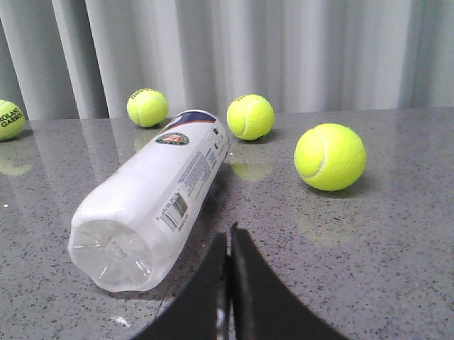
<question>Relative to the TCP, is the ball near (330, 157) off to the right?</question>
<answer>yes</answer>
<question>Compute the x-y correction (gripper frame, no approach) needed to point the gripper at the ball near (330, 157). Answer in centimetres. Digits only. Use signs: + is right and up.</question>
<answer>(9.4, -3.6)</answer>
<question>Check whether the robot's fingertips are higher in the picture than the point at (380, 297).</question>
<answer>yes</answer>
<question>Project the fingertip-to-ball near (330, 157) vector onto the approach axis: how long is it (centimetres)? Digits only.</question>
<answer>19.8</answer>
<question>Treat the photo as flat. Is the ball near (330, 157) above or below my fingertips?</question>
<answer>above</answer>
